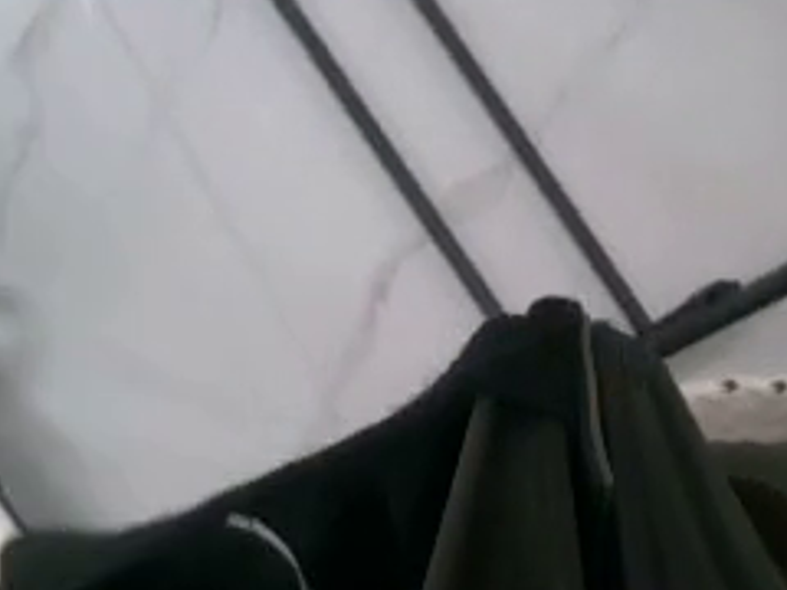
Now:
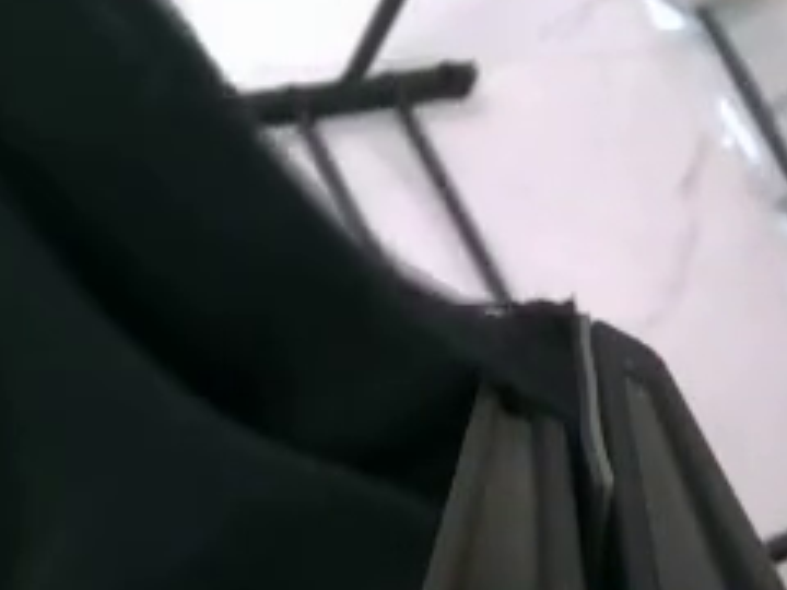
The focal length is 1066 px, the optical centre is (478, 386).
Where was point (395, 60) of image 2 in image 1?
out of view
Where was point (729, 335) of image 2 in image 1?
[711, 37]
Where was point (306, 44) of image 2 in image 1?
out of view
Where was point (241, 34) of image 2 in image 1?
out of view
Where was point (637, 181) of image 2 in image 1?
out of view
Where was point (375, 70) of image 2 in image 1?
out of view
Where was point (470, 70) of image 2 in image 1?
out of view
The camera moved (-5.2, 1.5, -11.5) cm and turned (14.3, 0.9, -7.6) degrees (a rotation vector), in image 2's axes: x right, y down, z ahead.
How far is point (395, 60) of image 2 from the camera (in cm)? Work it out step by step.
Same point in image 1: out of view, so can't triangulate
Depth ≈ 140.6 cm
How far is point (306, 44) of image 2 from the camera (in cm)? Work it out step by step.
Same point in image 1: out of view, so can't triangulate
Depth ≈ 134.7 cm
